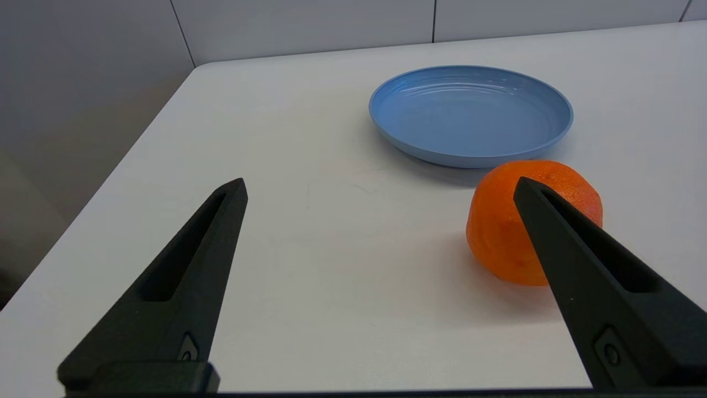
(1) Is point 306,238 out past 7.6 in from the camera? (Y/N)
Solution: Y
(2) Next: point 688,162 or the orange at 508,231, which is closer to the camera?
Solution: the orange at 508,231
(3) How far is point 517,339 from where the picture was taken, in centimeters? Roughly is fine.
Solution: approximately 21 cm
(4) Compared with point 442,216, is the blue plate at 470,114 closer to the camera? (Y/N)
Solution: N
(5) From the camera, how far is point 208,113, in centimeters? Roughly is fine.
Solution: approximately 46 cm
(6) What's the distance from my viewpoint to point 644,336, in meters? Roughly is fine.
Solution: approximately 0.07 m
